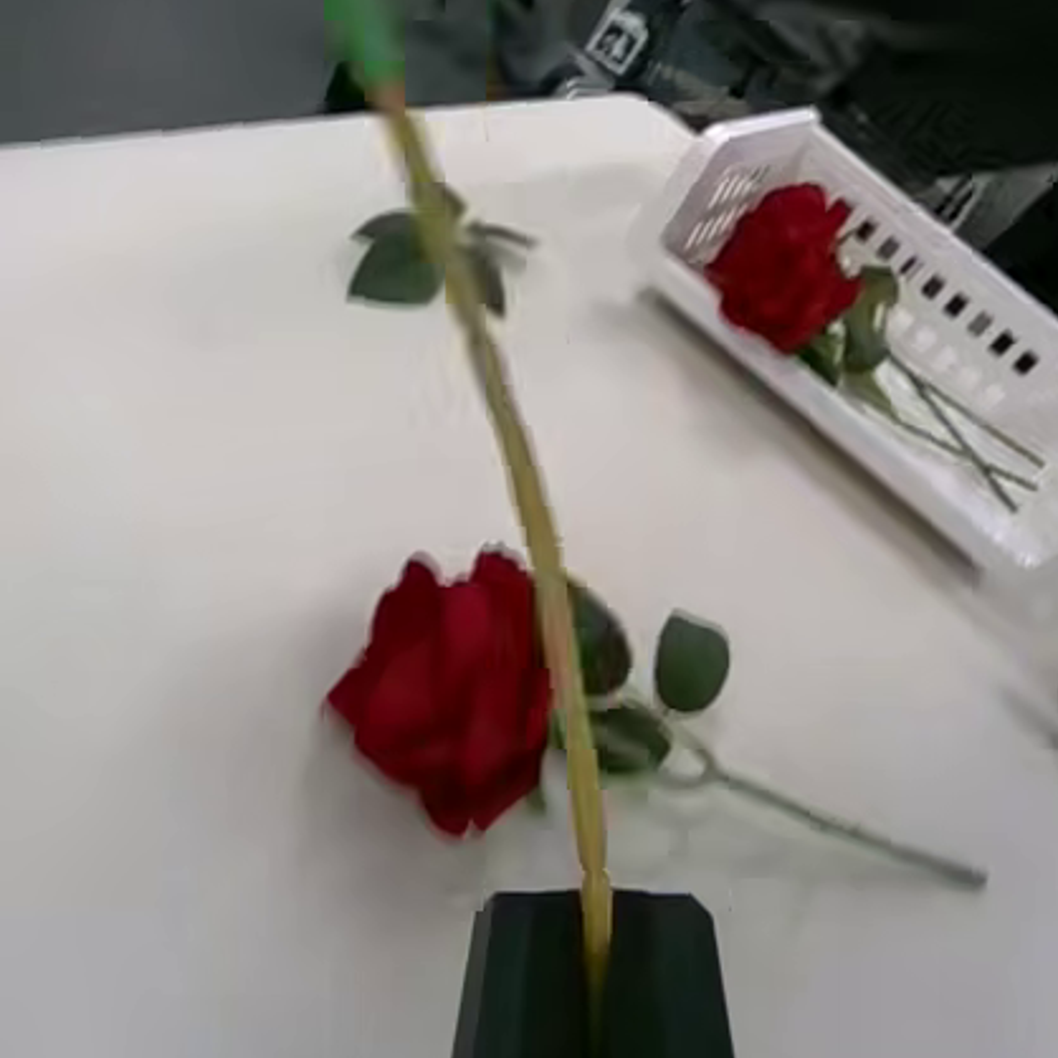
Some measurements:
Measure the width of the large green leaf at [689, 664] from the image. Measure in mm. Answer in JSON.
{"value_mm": 31}
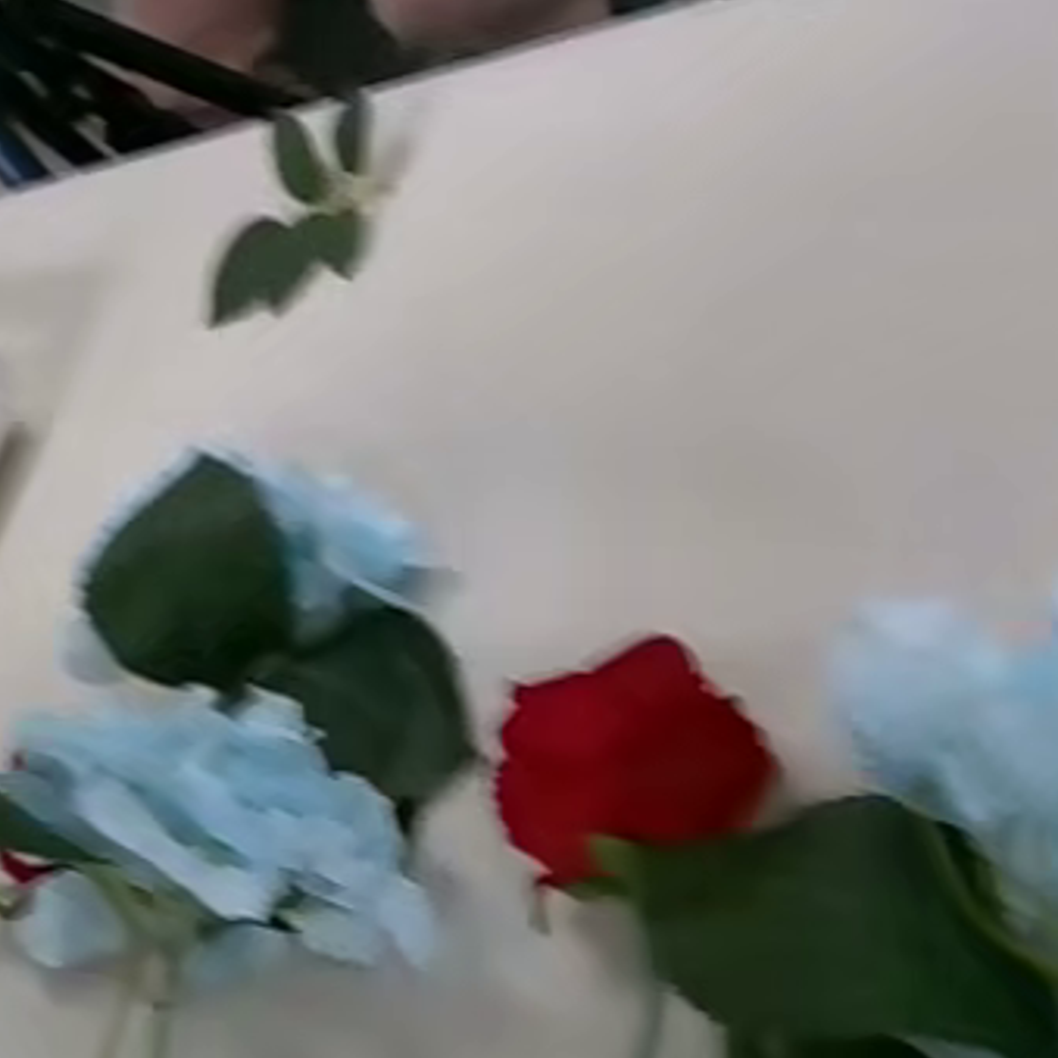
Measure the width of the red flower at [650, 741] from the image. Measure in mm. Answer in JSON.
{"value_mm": 51}
